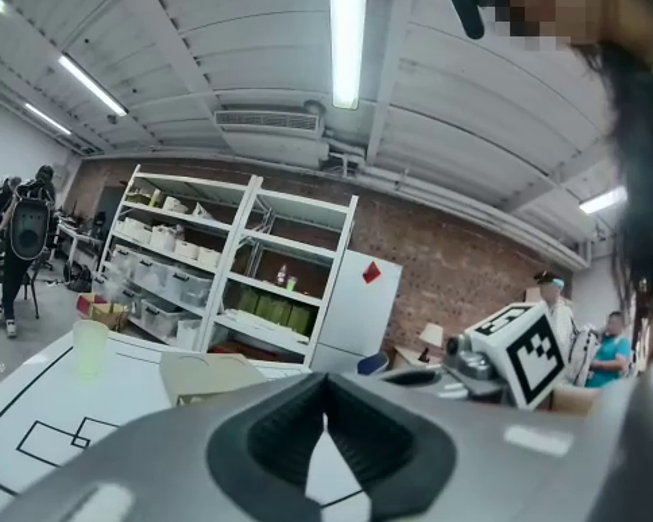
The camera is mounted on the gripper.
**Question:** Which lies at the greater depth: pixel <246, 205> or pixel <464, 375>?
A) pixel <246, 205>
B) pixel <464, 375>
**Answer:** A

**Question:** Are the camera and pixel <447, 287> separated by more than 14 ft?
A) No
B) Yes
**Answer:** A

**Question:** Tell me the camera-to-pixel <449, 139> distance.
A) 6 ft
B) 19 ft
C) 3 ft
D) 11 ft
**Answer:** A

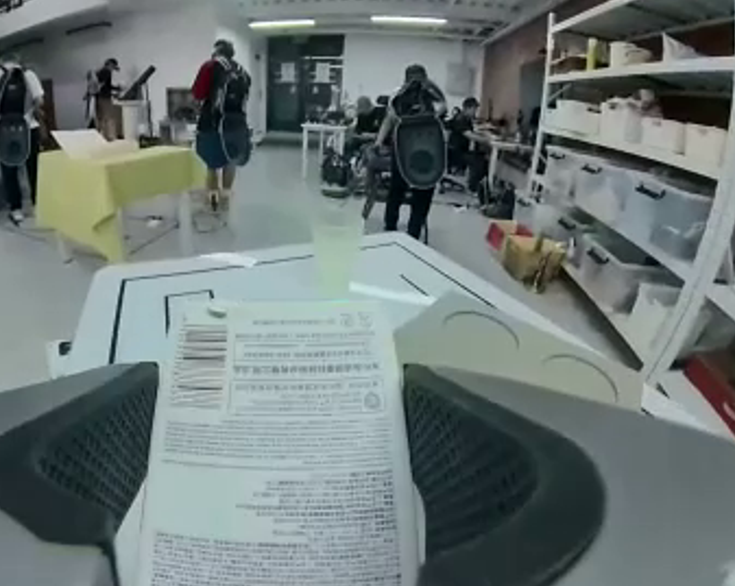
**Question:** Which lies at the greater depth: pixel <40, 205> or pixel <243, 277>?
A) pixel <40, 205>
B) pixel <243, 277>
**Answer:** A

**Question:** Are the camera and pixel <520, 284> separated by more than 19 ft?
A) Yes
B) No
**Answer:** B

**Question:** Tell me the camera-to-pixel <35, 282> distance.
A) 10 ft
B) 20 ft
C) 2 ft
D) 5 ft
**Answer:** D

